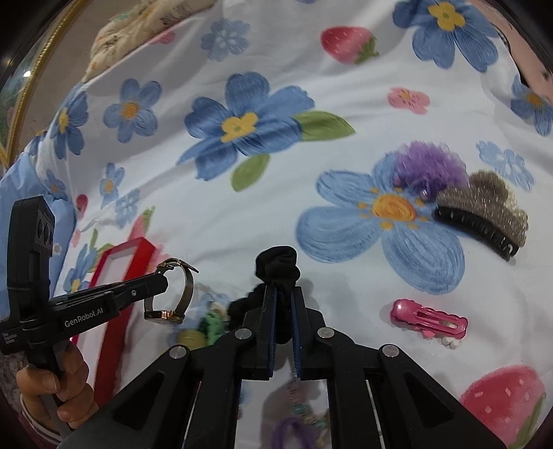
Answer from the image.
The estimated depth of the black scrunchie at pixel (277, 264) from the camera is 125 millimeters.
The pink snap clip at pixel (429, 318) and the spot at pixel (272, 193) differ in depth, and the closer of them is the pink snap clip at pixel (429, 318).
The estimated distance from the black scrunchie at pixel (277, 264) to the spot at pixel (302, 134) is 238 millimeters.
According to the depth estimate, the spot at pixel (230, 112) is 376 millimeters from the camera.
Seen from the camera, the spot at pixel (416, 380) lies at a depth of 48 millimeters.
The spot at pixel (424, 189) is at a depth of 162 millimeters.
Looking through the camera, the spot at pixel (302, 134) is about 289 millimeters away.
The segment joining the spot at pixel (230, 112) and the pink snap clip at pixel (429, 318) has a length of 457 millimeters.
